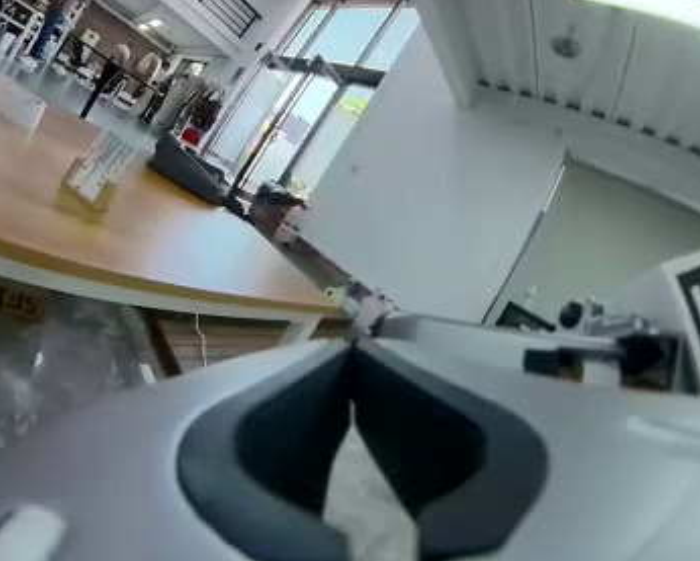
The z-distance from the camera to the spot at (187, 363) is 1.19 meters.
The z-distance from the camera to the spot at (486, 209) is 2.66 meters.
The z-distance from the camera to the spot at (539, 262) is 2.54 meters.
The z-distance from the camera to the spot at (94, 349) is 1.01 meters.
